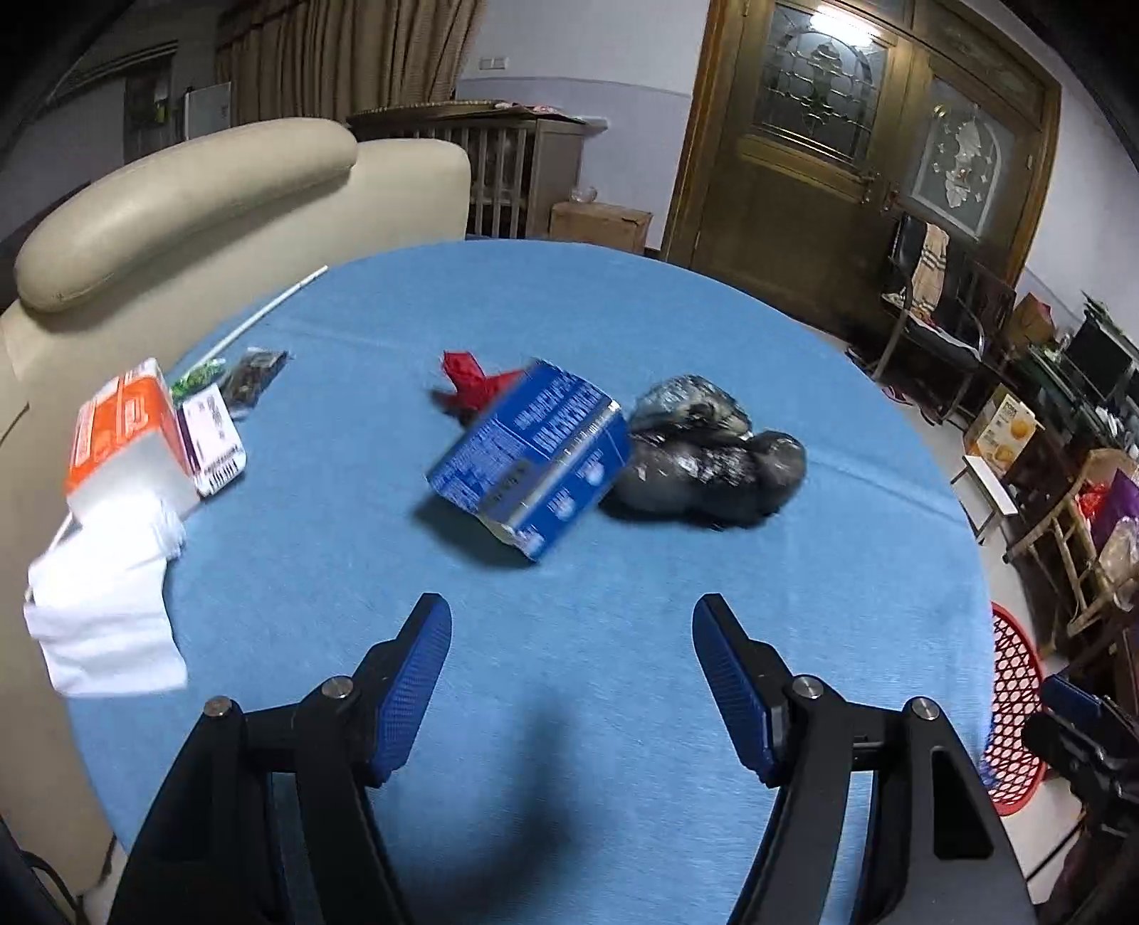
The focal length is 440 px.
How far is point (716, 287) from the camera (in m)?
0.593
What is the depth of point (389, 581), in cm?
21.2
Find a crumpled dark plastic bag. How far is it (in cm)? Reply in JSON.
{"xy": [712, 456], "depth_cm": 23.9}
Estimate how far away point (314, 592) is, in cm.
20.0
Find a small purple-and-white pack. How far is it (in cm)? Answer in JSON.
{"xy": [214, 438], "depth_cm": 23.9}
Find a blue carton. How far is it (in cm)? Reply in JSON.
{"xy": [531, 463], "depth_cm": 21.0}
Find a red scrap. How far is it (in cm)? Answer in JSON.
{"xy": [474, 381], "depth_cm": 28.7}
